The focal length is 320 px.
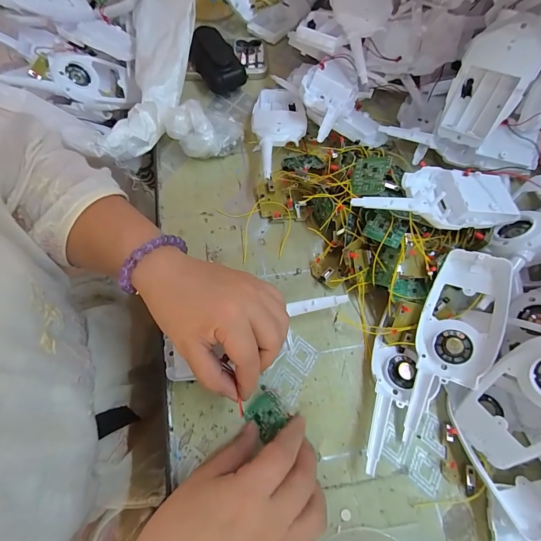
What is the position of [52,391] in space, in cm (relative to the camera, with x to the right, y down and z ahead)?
(-15.3, 8.5, 22.2)

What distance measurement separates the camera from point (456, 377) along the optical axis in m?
0.270

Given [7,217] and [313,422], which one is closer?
[7,217]

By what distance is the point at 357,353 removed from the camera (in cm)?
29.8

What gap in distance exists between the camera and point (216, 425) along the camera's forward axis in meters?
0.265

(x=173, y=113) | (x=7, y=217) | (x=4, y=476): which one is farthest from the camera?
(x=173, y=113)

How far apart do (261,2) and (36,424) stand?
1.870ft

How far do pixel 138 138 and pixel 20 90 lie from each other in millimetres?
134

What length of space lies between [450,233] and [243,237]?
20.9cm

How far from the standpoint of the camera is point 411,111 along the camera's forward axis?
0.419 metres

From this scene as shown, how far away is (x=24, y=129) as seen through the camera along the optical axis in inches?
10.91

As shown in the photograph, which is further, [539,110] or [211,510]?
[539,110]

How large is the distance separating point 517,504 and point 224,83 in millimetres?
508

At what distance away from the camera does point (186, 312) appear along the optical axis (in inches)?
8.54

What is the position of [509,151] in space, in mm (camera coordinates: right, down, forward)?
(258, -129, 351)

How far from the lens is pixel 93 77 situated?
40.3cm

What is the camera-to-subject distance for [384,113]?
441 mm

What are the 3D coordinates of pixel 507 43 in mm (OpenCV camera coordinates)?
(209, -200, 287)

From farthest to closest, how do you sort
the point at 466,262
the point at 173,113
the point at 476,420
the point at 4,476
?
1. the point at 173,113
2. the point at 466,262
3. the point at 476,420
4. the point at 4,476

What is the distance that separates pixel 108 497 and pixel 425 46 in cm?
58.3

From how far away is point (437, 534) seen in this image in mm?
243

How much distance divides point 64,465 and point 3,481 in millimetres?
50

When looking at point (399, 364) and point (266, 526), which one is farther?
point (399, 364)
